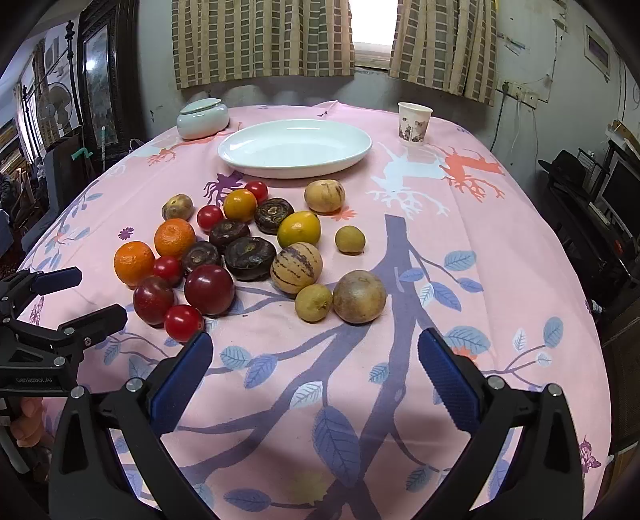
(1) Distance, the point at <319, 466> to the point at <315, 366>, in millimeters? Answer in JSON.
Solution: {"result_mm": 70}
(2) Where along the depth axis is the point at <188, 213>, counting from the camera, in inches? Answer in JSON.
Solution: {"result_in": 10.5}
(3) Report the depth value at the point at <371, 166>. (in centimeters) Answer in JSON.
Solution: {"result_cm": 36.4}
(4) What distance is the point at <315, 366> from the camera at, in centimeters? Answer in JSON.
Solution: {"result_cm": 15.8}
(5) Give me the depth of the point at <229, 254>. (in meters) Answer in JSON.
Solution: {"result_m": 0.206}
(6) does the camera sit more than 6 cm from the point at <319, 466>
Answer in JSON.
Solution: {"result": true}
